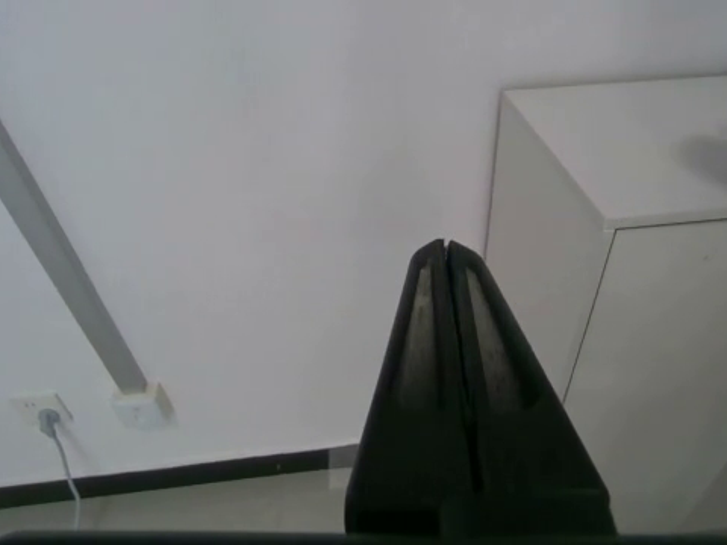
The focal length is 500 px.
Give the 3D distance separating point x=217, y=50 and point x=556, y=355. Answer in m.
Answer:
0.416 m
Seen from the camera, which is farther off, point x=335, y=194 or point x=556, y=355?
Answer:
Point x=335, y=194
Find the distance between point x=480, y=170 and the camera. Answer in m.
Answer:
0.567 m
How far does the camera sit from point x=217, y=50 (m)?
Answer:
0.481 m
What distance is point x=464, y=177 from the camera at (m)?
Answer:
0.573 m
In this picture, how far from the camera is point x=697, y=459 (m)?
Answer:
0.522 m
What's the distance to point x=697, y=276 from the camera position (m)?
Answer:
0.330 m
